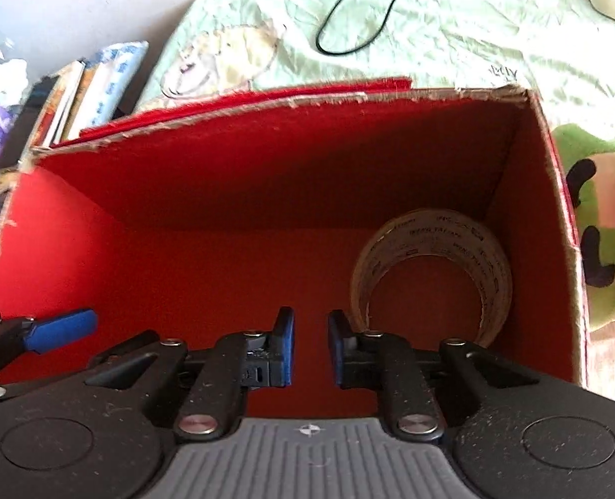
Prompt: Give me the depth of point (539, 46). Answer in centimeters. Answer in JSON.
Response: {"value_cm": 27.8}

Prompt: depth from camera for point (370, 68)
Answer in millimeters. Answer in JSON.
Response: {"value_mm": 316}

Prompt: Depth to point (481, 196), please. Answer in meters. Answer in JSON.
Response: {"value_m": 0.196}

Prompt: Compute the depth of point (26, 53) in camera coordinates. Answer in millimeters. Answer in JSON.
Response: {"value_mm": 535}

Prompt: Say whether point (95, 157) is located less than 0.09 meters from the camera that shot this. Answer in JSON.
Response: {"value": false}

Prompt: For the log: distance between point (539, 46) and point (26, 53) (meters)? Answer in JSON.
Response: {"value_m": 0.896}

